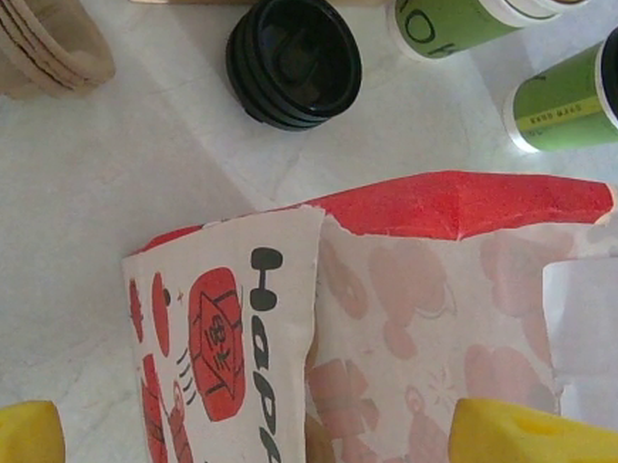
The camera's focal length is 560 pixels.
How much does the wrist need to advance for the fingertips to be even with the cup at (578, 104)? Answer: ~0.333 m.
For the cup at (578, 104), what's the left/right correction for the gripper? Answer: 0.241 m to the right.
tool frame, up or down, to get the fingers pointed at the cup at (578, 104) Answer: Down.
